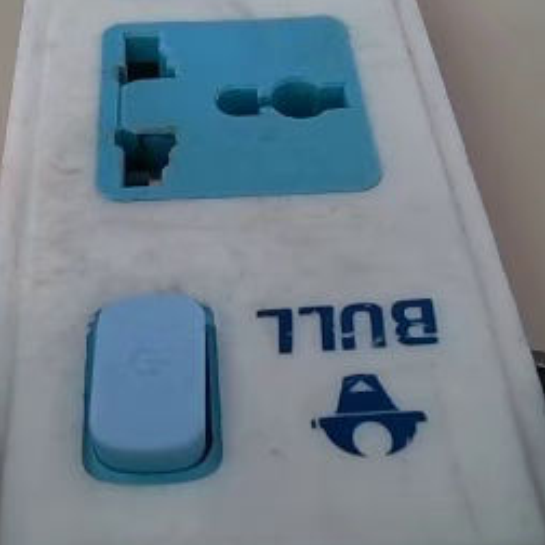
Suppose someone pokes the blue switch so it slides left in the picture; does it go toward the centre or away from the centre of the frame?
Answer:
away from the centre
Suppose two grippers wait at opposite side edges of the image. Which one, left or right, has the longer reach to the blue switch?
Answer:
right
